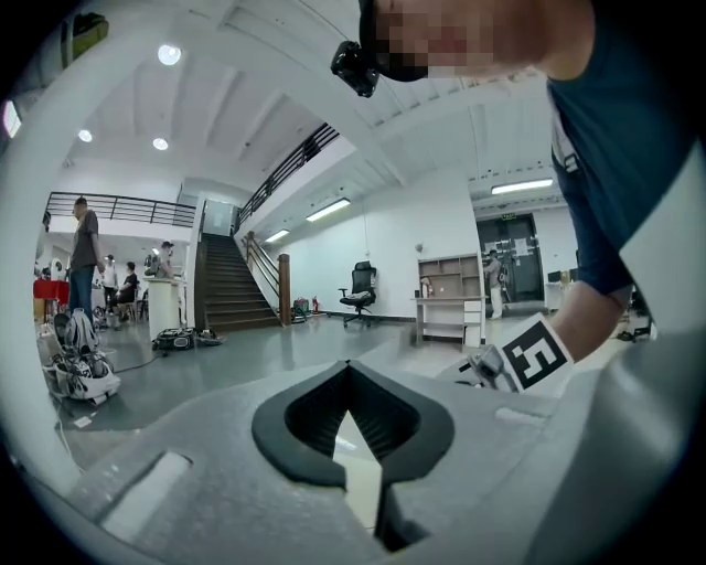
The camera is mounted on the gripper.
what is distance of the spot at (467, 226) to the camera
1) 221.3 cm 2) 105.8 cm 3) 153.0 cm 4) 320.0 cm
1
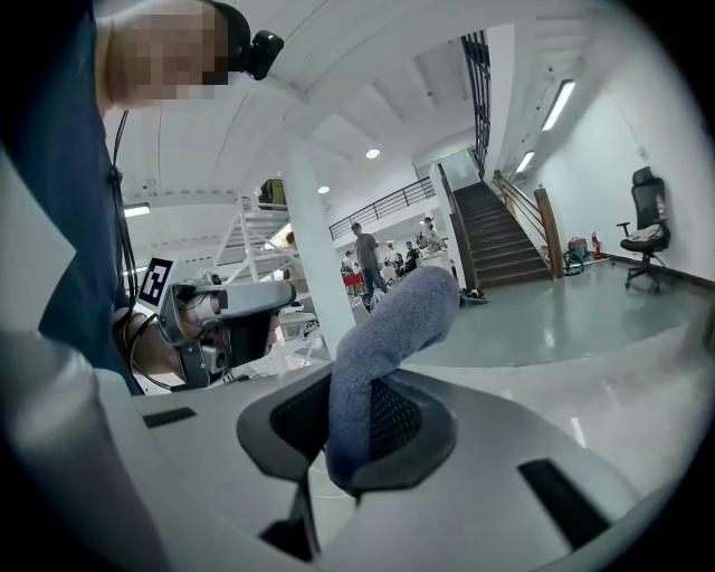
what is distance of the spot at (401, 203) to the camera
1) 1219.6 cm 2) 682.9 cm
2
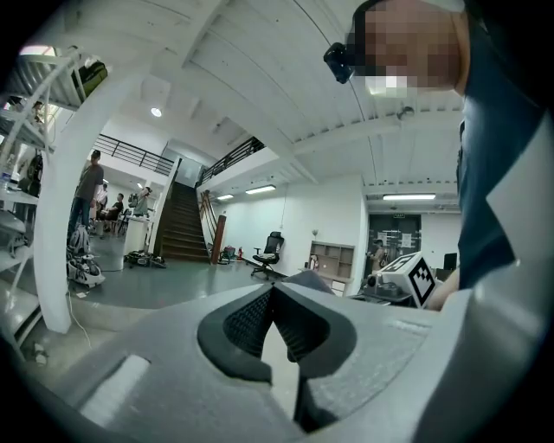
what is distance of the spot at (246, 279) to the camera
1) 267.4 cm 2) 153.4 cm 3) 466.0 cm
1
